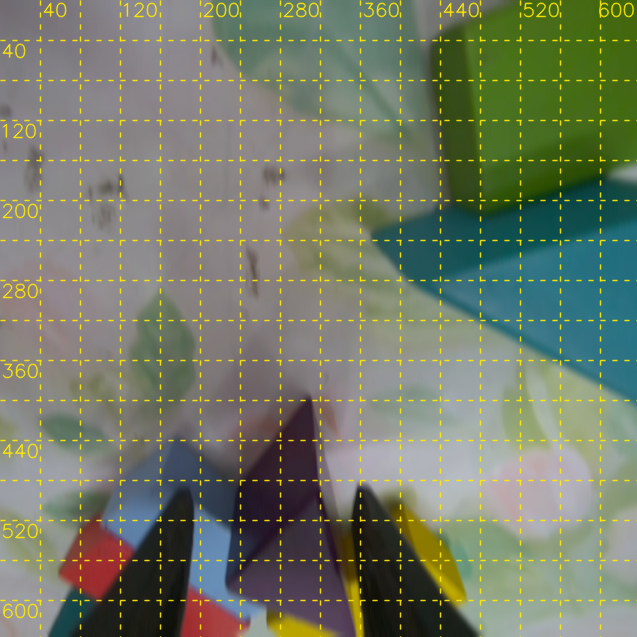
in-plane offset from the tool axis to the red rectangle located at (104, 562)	left 5.3cm / down 2.6cm
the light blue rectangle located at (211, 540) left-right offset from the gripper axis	left 1.9cm
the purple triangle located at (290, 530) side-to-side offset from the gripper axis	right 0.3cm
